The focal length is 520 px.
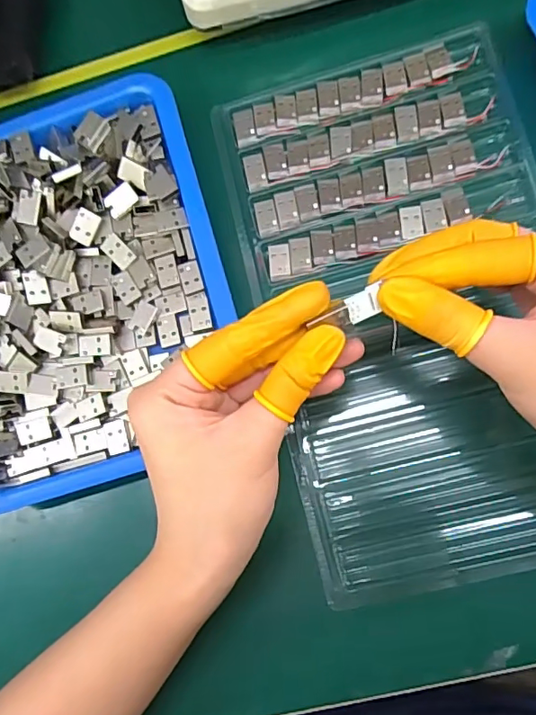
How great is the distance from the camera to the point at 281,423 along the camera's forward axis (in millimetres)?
206

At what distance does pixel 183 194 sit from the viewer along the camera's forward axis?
296mm

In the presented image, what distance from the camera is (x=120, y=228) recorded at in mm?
305

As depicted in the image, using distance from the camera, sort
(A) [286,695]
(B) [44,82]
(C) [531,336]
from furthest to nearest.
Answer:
(B) [44,82], (A) [286,695], (C) [531,336]

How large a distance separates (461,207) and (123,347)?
0.659 ft

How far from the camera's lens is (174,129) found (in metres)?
0.307

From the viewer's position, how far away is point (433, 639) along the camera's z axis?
0.252 meters

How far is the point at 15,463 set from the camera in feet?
0.940

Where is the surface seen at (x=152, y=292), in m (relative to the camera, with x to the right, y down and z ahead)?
(-0.065, -0.035, 0.303)

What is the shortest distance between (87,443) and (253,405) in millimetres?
124

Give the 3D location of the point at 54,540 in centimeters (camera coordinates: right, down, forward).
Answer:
(-12.3, 10.6, 29.1)

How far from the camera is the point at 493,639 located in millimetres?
246

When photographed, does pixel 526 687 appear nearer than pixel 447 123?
No

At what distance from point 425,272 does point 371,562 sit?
154 millimetres

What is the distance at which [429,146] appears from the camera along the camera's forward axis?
11.81 inches

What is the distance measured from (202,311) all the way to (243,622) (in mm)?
169

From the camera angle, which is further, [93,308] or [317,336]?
[93,308]

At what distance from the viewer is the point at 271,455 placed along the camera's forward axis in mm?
206

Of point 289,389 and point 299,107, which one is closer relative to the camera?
point 289,389

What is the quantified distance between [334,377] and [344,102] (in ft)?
0.587

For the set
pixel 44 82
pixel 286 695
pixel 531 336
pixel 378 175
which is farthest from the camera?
pixel 44 82

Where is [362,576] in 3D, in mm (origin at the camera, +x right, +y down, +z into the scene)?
(50, 116, 261)

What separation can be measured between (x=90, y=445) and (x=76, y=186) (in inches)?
5.63
